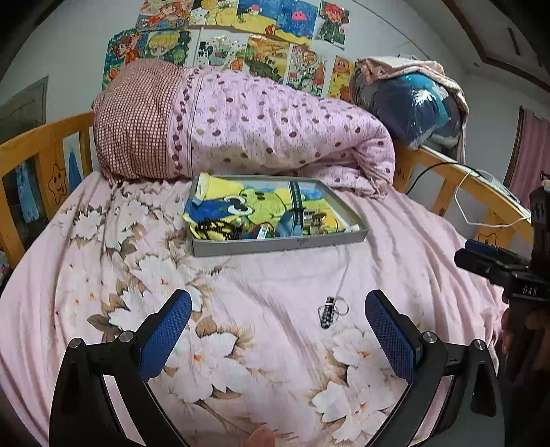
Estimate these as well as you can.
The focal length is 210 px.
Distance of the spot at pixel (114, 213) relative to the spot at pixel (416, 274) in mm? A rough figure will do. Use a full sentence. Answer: The real-world distance between the spot at pixel (416, 274) and the spot at pixel (114, 213) is approximately 607 millimetres.
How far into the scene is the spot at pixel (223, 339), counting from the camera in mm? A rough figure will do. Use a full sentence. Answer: From where the picture was taken, the spot at pixel (223, 339) is about 208 millimetres away.
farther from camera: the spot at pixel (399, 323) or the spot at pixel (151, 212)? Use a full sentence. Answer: In this photo, of the spot at pixel (399, 323) and the spot at pixel (151, 212), the more distant one is the spot at pixel (151, 212).
